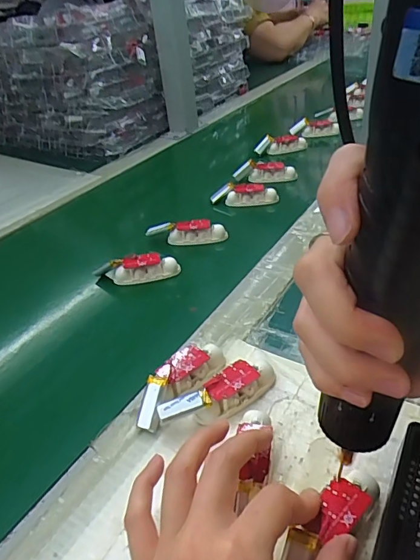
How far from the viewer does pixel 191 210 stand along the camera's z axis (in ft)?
3.13

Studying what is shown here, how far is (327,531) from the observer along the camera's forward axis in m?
0.21

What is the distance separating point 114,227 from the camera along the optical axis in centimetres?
82.6

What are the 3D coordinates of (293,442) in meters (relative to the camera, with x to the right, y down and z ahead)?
(0.052, 0.101, 0.274)

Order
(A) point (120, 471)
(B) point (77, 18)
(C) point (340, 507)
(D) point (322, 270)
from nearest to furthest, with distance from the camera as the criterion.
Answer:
(D) point (322, 270)
(C) point (340, 507)
(A) point (120, 471)
(B) point (77, 18)

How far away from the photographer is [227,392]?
0.29 metres

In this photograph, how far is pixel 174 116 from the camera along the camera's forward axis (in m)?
0.82

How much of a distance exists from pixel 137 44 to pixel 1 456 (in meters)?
0.67

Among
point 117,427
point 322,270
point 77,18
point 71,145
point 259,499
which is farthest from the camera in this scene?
point 71,145

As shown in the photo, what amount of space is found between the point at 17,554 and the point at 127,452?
7.6 centimetres

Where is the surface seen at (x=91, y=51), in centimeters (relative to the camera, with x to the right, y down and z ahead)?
(-17.2, -33.1, 64.2)

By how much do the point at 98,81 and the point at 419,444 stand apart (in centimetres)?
64.3

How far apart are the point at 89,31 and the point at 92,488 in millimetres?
634

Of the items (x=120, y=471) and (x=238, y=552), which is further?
(x=120, y=471)

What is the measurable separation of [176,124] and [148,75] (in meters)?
0.10

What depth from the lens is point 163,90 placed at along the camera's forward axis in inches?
31.62

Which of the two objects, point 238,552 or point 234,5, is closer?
point 238,552

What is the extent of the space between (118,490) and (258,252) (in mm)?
399

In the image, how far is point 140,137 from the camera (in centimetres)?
77.7

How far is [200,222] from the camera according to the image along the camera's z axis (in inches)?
19.28

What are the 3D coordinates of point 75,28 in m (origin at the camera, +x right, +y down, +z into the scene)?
(-0.198, -0.371, 0.652)

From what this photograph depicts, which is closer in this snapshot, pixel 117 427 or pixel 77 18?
pixel 117 427

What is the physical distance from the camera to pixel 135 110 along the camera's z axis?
0.77 metres
